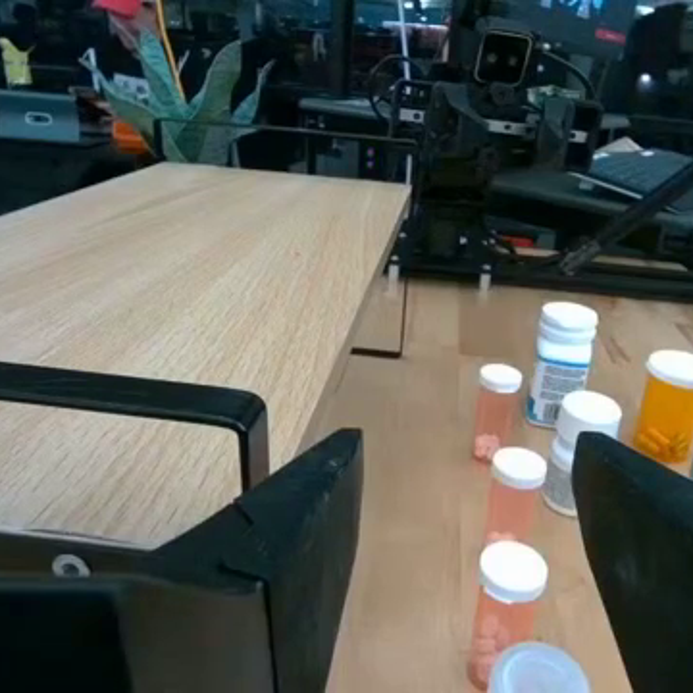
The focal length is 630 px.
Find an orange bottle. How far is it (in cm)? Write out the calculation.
Pixel: (511, 561)
Endpoints: (475, 612), (533, 619)
Size in pixels = √((533 − 475)² + (619 − 612)²) = 58 px
True size ≈ 2.3 cm
Distance from the camera = focal length × true size / size in pixels = 630 × 2.3 / 58 = 25.0 cm
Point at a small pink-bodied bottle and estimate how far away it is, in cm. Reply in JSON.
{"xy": [497, 376], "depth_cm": 40.0}
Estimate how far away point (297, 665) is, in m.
0.070
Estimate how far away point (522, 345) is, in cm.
61.9
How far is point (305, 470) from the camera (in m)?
0.087
